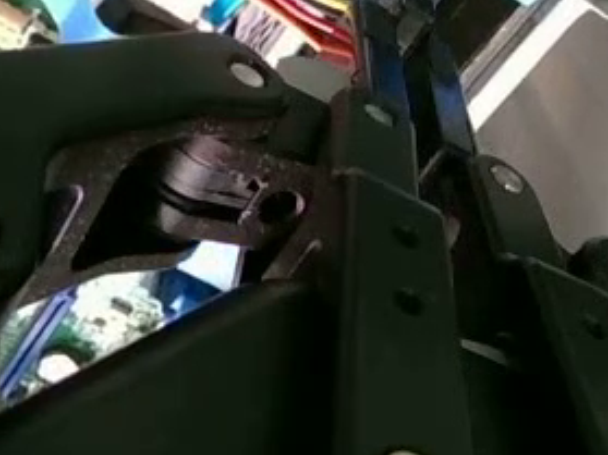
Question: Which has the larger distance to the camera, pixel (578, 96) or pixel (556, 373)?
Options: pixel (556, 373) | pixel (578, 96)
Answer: pixel (578, 96)

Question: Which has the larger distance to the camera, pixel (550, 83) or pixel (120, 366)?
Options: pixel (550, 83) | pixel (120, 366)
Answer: pixel (550, 83)

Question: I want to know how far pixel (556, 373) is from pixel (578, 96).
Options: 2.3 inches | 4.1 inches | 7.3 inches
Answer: 7.3 inches

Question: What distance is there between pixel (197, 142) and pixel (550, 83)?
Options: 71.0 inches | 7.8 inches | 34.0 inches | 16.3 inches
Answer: 7.8 inches

